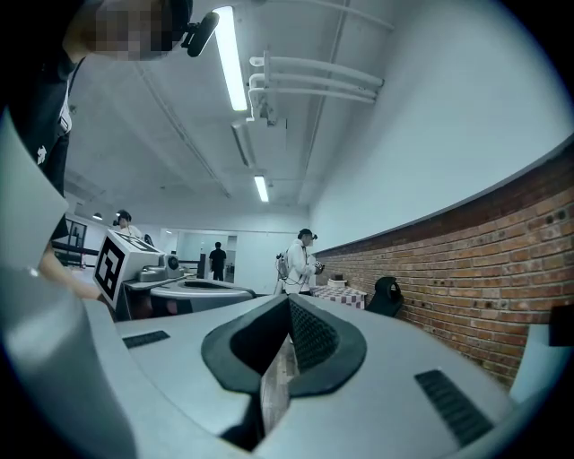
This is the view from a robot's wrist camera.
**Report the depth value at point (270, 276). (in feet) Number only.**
13.4

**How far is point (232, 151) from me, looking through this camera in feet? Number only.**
8.4

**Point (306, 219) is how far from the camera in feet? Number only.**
15.3

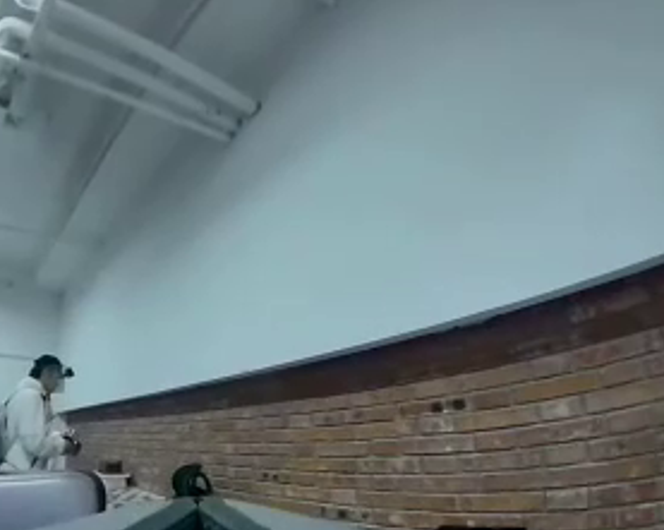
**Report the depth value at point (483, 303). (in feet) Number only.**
3.3

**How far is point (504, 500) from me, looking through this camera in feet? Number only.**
3.0

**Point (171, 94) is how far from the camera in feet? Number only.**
5.5

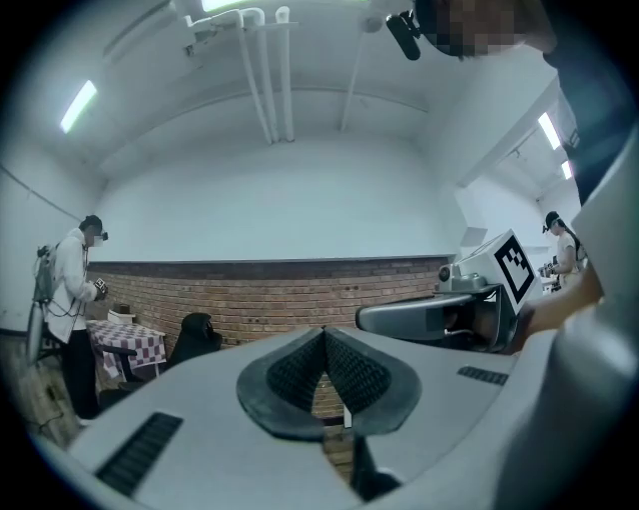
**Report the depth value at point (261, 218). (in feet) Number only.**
3.9

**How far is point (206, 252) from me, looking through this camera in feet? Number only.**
3.6

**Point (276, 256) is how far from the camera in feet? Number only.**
3.7

